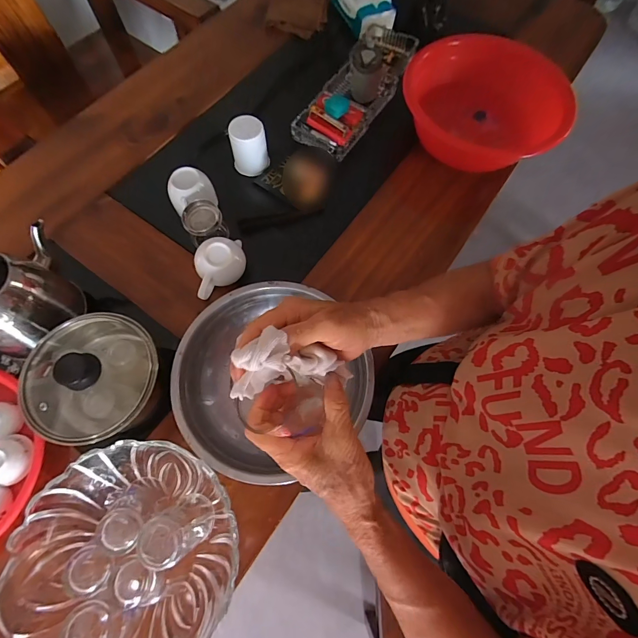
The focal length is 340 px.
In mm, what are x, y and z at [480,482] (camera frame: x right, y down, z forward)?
(140, 141, 295)

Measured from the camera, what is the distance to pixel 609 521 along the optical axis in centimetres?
19.4

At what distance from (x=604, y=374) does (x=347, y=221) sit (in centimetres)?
49.6

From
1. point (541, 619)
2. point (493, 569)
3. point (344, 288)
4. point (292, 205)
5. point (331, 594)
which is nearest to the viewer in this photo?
point (541, 619)

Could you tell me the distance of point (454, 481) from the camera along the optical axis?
0.32 m

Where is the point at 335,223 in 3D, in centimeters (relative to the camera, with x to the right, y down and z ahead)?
(3.1, -17.9, 63.4)

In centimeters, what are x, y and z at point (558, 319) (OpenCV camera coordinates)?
(18.7, 0.0, 26.5)

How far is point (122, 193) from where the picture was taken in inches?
24.18

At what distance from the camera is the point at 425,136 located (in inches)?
24.00

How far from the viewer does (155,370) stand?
47.6cm

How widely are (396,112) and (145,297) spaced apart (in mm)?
607

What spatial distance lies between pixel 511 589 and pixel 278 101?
867mm

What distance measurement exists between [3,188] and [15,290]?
0.990 feet

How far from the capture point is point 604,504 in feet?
0.65

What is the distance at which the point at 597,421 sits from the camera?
0.673 feet

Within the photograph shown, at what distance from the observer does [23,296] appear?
0.45 metres

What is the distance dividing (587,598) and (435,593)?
0.320ft

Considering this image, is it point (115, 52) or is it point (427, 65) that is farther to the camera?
point (115, 52)

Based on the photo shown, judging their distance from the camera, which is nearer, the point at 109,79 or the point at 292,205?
the point at 292,205

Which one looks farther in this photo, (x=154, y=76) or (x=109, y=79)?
(x=109, y=79)

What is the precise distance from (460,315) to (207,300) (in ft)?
1.23

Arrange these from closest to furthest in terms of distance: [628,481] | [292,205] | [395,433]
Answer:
[628,481], [395,433], [292,205]

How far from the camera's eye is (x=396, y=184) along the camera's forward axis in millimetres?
644
